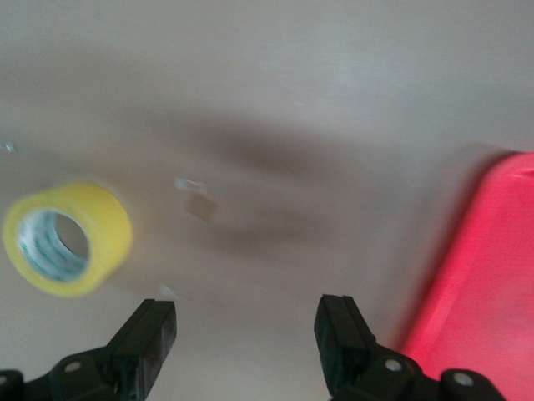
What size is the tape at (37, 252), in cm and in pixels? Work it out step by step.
True span ≈ 12.1 cm
Edge pixels: (11, 260), (128, 221)
Span in the image = √((128 − 11)² + (260 − 221)²) = 123 px
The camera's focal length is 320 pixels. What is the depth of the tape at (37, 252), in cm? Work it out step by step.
Depth = focal length × true span / span in the image = 320 × 12.1 / 123 = 31.5 cm
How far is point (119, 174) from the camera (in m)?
0.336
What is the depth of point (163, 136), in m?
0.319
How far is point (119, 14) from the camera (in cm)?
29.2
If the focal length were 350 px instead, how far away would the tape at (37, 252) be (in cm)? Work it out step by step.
Depth = focal length × true span / span in the image = 350 × 12.1 / 123 = 34.4 cm
